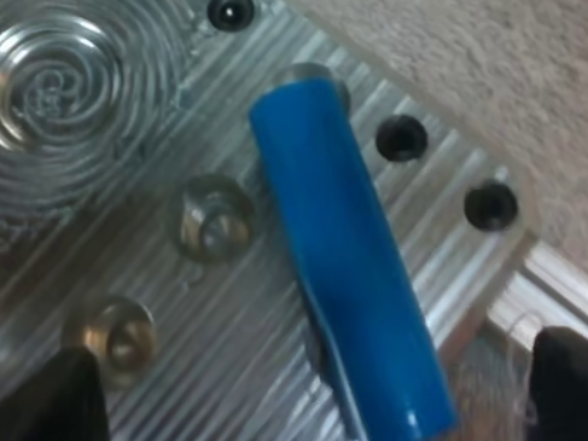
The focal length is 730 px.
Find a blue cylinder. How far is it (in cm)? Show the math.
Location: (353, 277)
Endpoints: (299, 281), (396, 247)
Size in pixels = sqrt((396 - 299)^2 + (281 - 247)^2) = 103 px
Actual size ≈ 1.9 cm
Distance from the camera = focal length * actual size / size in pixels = 730 * 1.9 / 103 = 13.5 cm
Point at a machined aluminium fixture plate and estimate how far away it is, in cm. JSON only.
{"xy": [79, 65], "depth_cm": 15.9}
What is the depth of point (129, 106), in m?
0.15
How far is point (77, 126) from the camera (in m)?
0.15
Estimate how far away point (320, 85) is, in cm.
14.0
